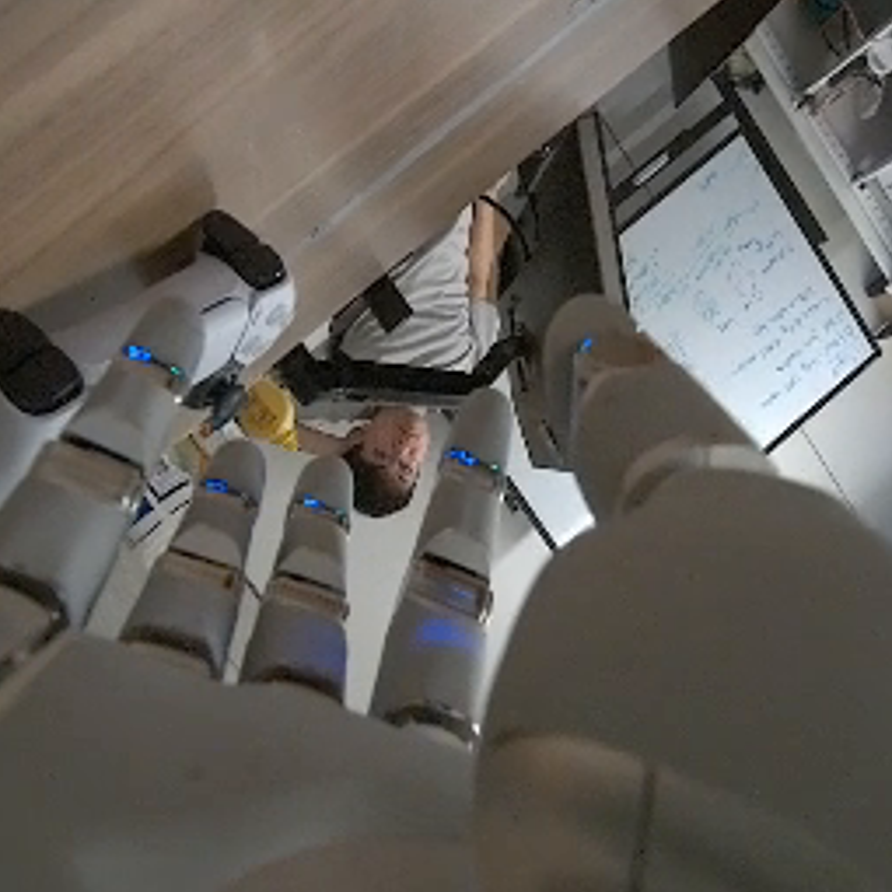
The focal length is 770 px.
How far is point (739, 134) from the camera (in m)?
2.292
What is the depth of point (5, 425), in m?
0.255
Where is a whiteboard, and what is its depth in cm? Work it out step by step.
Location: (739, 309)
Edges: (662, 196), (828, 395)
Apparent size = √((828 - 662)² + (395 - 196)²) = 259 px
Real size ≈ 74.4 cm
Depth = focal length · real size / apparent size = 770 · 74.4 / 259 = 221.2 cm
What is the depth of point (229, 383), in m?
0.330
